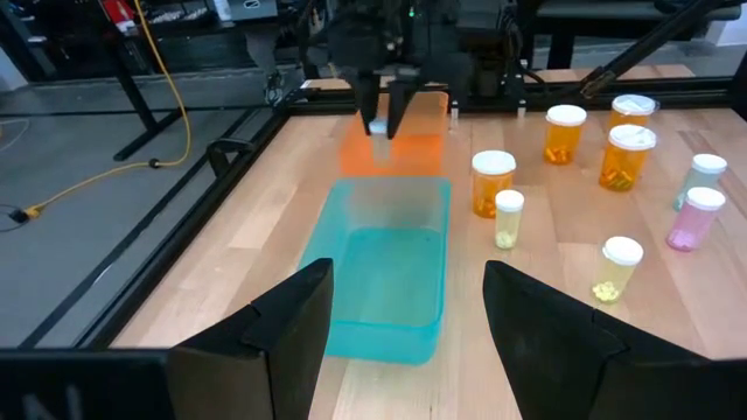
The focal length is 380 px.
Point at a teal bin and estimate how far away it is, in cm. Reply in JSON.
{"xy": [382, 225], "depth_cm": 44.9}
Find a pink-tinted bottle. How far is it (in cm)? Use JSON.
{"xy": [704, 200], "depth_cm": 33.6}
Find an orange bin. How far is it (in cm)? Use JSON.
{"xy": [413, 151], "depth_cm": 46.6}
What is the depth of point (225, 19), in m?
1.80
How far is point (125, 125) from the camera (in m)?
2.96
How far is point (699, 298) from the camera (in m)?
0.33
